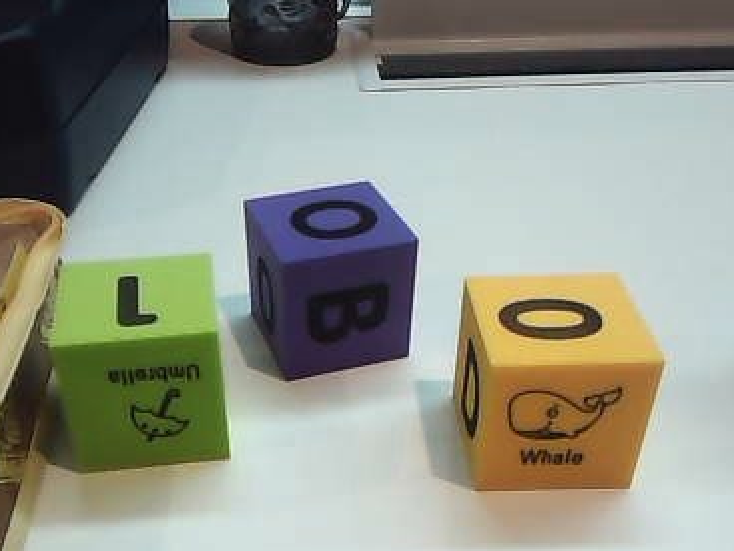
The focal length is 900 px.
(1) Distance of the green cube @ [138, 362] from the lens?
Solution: 274 mm.
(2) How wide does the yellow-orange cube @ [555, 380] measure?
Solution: 68 mm.
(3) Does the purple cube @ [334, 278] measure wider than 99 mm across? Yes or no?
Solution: No.
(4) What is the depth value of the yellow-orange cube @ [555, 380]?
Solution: 261 mm.
